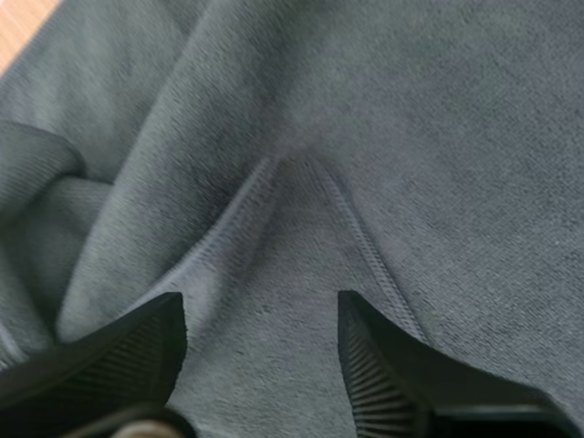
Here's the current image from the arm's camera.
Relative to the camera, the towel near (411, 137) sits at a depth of 160 millimetres.
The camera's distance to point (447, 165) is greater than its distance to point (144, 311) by 63 millimetres.
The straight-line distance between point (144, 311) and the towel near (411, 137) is 129 millimetres.
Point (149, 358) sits 91 millimetres from the camera.
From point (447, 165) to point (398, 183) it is 23 millimetres.
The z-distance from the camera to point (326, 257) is 171 millimetres.
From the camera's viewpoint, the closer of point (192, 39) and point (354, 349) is point (354, 349).
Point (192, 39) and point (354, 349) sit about 139 millimetres from each other.
